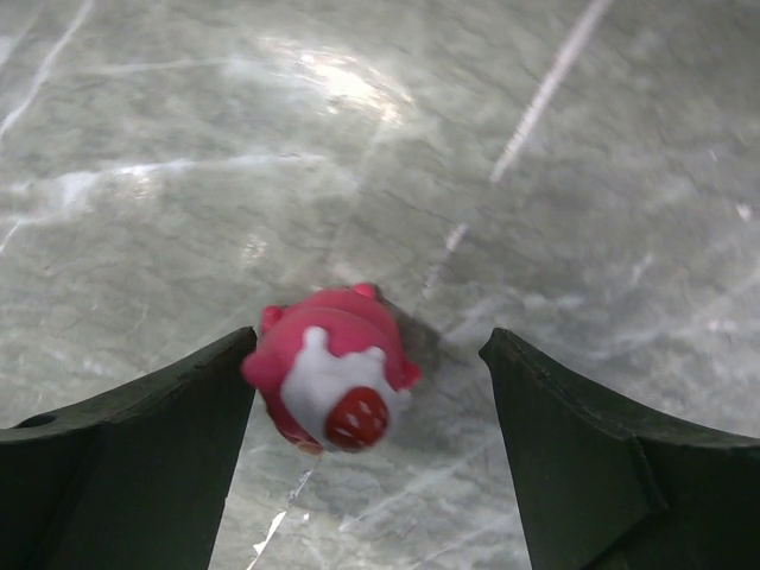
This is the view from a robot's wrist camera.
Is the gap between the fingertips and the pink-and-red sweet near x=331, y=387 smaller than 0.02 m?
no
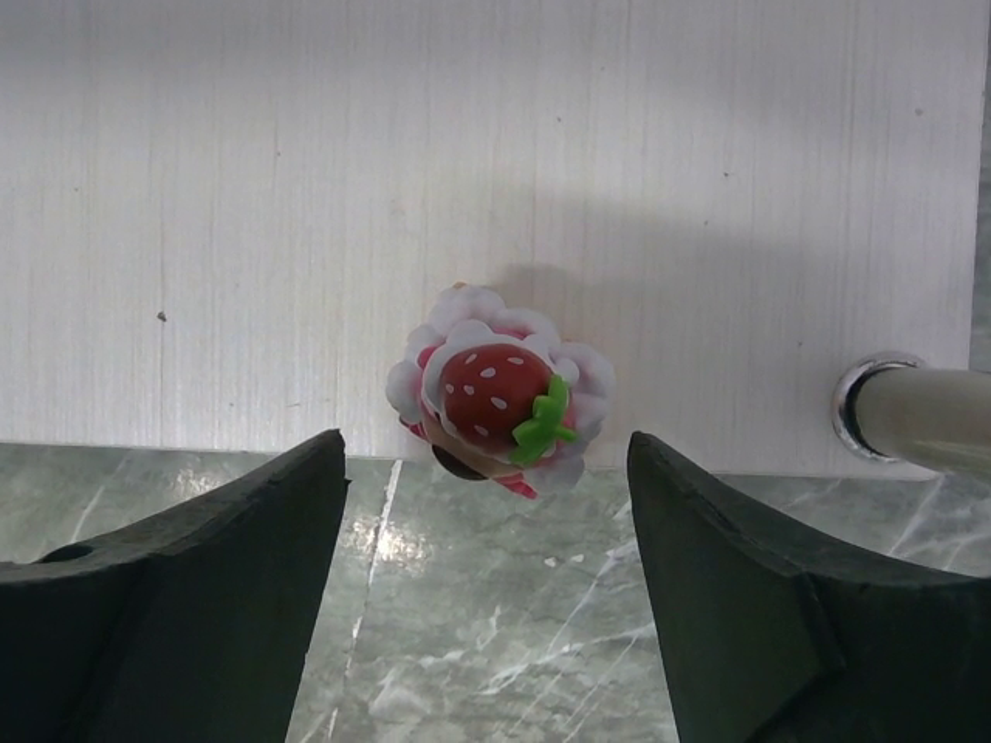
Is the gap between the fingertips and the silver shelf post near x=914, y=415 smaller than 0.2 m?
yes
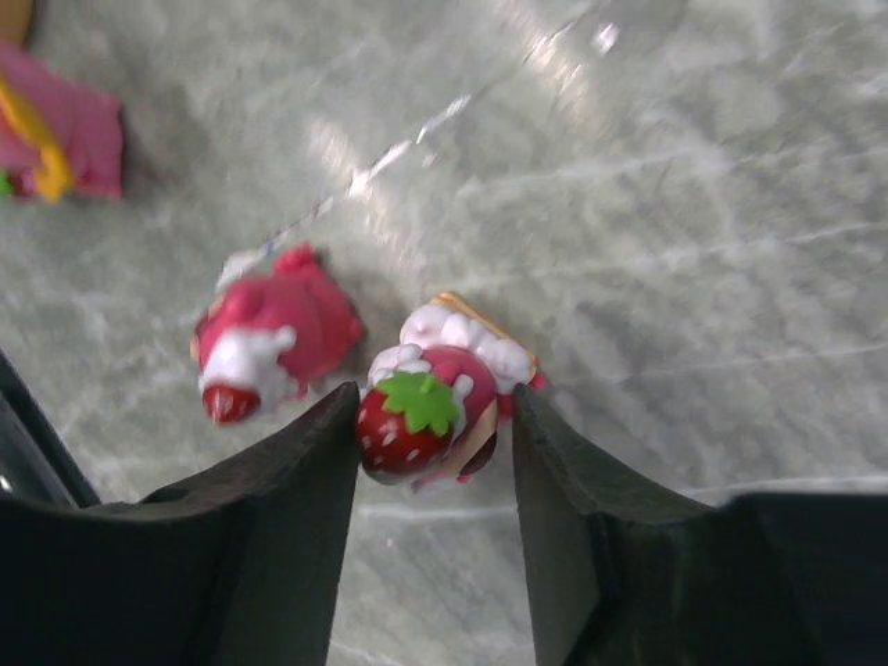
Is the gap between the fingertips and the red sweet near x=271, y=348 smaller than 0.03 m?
no
